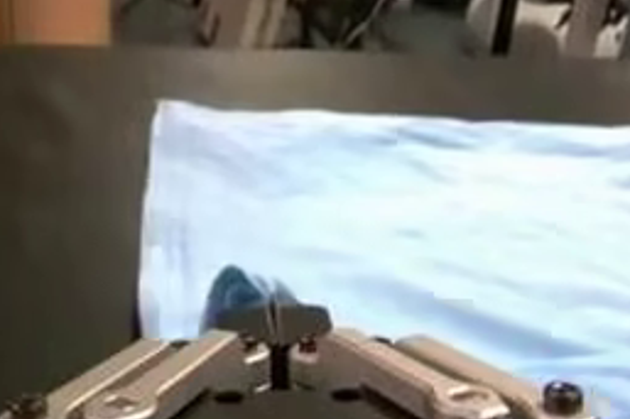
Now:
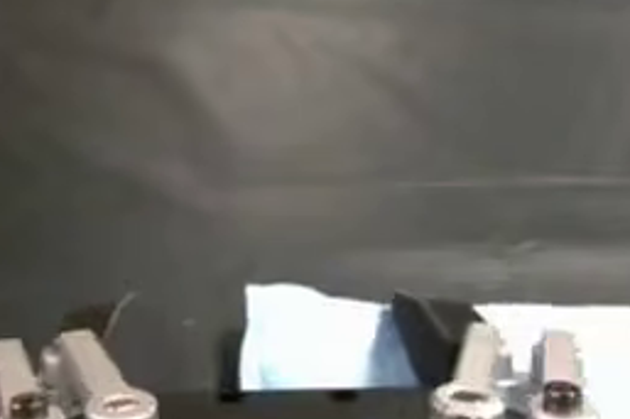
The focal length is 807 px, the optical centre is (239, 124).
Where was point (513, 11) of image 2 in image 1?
[308, 63]
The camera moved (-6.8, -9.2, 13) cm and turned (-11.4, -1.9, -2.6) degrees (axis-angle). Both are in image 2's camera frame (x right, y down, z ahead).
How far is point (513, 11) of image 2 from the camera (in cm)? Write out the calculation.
In image 1: (308, 63)
Lens distortion: small
With the camera's turn undone = (308, 63) rotated by (11.4, 1.9, 2.6) degrees = (345, -100)
Disparity in x = 345 − 513 = -168 px
Pixels from centre = 345 − 239 = 106 px
Depth = (focal length × move right − pixels from centre × move ahead) ÷ disparity = (807 × (-6.8) − 106 × 13) ÷ (-168) = (-5487.6 − 1378) ÷ (-168) = -6865.6 ÷ (-168) = 40.9 cm
